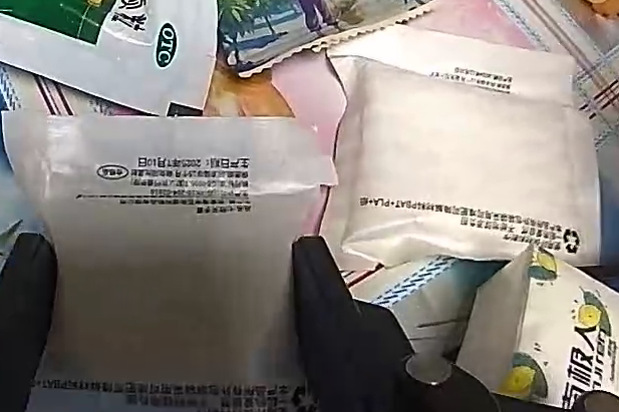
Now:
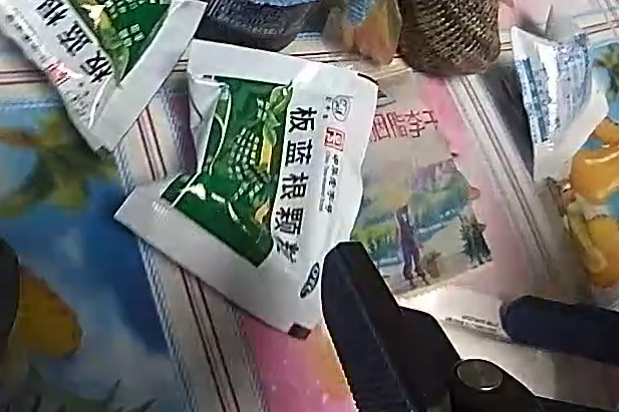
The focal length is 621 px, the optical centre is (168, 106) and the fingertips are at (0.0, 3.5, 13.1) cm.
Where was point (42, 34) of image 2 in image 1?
out of view
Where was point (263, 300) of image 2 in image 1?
[120, 82]
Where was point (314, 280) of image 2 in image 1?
[169, 43]
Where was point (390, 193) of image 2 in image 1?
out of view
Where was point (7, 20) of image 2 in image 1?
out of view
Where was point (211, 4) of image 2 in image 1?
out of view
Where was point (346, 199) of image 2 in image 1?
out of view
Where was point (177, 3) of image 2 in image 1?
out of view
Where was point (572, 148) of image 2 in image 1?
out of view
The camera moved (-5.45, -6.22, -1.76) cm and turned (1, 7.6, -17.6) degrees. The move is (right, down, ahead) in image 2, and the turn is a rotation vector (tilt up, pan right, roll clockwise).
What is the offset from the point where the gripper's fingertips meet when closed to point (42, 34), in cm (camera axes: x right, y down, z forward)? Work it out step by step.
In image 1: out of view, so can't triangulate
Depth by eye: about 18.2 cm
Right of the camera = (x - centre x) * depth / focal length = (42 - 168) * 18.2 / 621 = -3.7 cm
Down from the camera = (y - centre y) * depth / focal length = (34 - 106) * 18.2 / 621 = -2.1 cm
From the fingertips = (right, down, depth) - fingertips = (-3.7, -2.1, 18.2) - (0.0, 3.5, 13.1) = (-3.7, -5.6, 5.1) cm
Between the fingers? no
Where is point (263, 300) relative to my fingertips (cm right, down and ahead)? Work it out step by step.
In image 1: (120, 82)
Lens distortion: small
Corrected for the turn = (120, 82) rotated by (-1, -7.6, 17.6) degrees = (45, 66)
Disparity in y = 66 - 300 = -234 px
Pixels from centre = 66 - 106 = -40 px
Depth = (focal length * move down - pixels from centre * move ahead) / disparity = (621 * (-6.22) - (-40) * (-1.76)) / (-234) = (-3862.62 - 70.4) / (-234) = -3933.02 / (-234) = 16.8 cm
Right of the camera: about 2.7 cm
Down from the camera: about 5.5 cm
From the fingertips = (right, down, depth) - fingertips = (2.7, 5.5, 16.8) - (0.0, 3.5, 13.1) = (2.7, 2.0, 3.7) cm
Between the fingers? no
